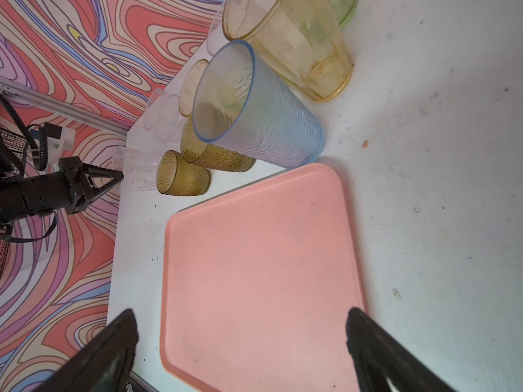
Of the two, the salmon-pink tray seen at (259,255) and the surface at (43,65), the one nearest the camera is the salmon-pink tray seen at (259,255).
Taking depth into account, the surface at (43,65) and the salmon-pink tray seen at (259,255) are 81.6 cm apart.
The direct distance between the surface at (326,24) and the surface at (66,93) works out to 88.1 cm.
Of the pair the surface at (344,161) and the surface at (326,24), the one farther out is the surface at (344,161).
